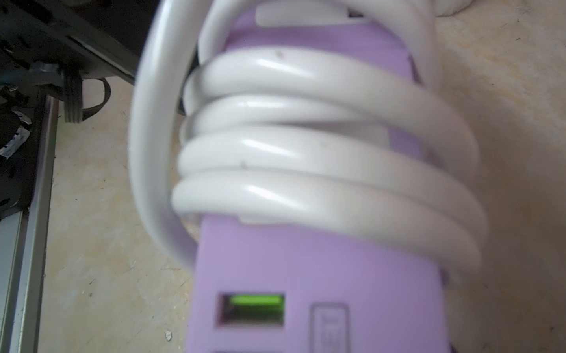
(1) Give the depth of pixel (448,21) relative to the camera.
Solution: Close to 29.5 cm.
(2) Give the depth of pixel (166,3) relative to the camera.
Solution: Close to 5.2 cm.
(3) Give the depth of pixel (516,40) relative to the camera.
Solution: Close to 26.2 cm.
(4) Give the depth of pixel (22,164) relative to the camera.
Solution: Close to 33.5 cm.
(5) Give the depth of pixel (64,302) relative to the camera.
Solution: Close to 26.6 cm.
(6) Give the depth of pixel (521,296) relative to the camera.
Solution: Close to 17.8 cm.
